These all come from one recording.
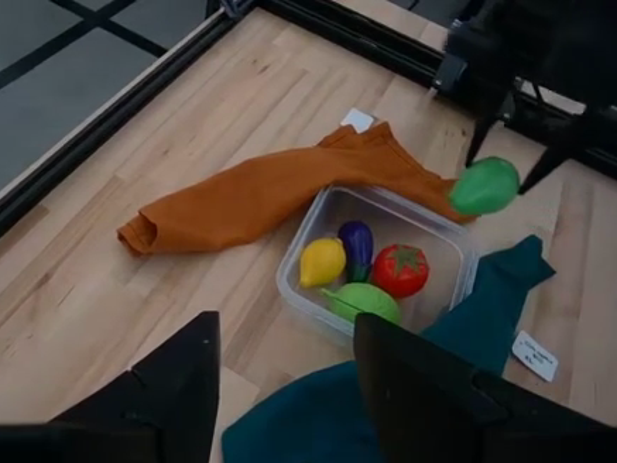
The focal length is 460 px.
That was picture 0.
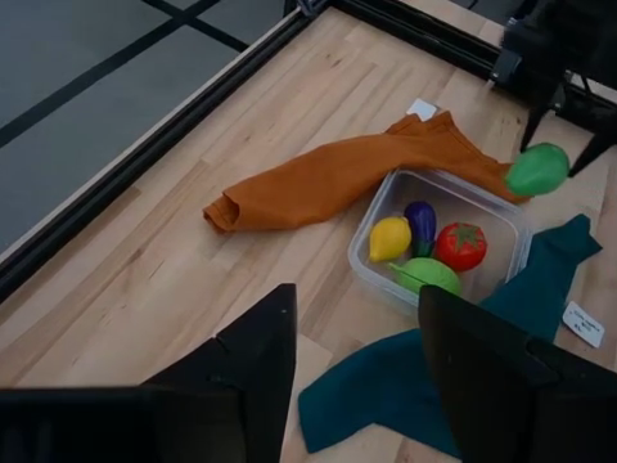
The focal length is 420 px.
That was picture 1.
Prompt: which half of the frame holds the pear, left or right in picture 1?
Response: Right.

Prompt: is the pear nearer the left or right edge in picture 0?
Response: Right.

